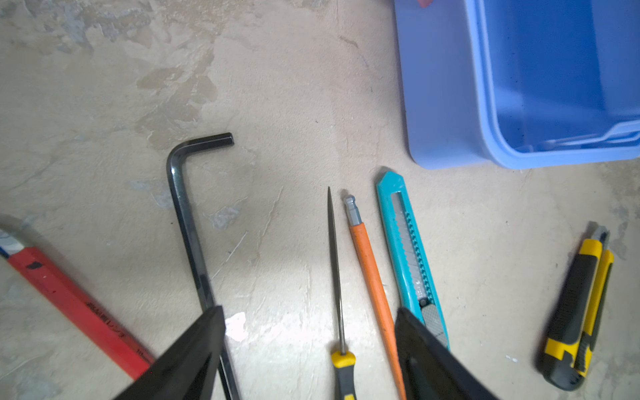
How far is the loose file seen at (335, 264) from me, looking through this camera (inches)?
6.7 inches
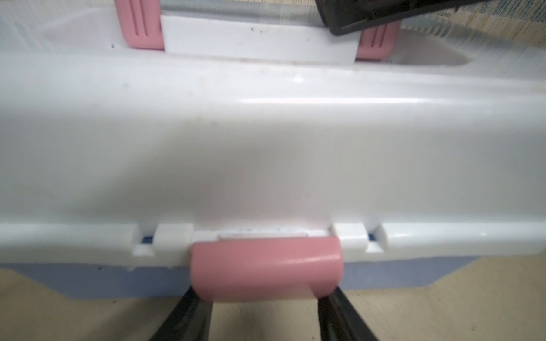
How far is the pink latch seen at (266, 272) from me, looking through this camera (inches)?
2.5 inches
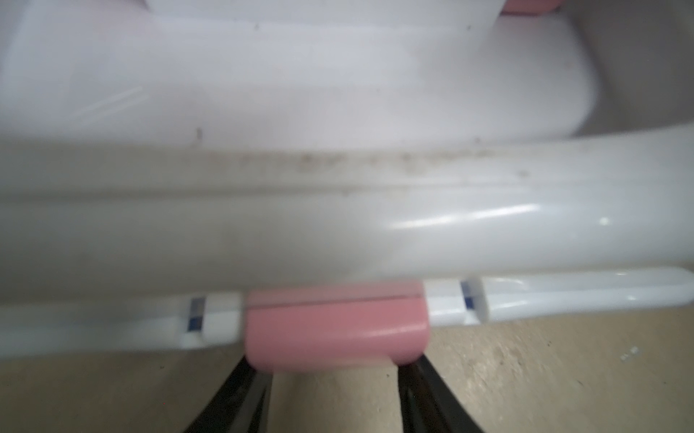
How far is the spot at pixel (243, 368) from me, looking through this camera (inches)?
2.8 inches
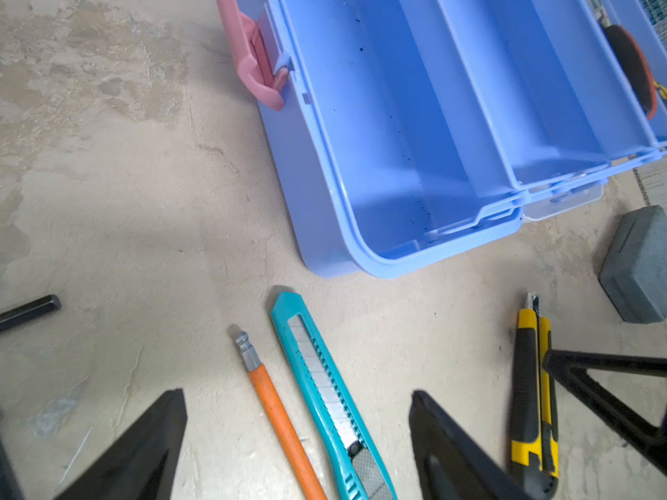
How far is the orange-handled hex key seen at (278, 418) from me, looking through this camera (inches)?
6.6 inches
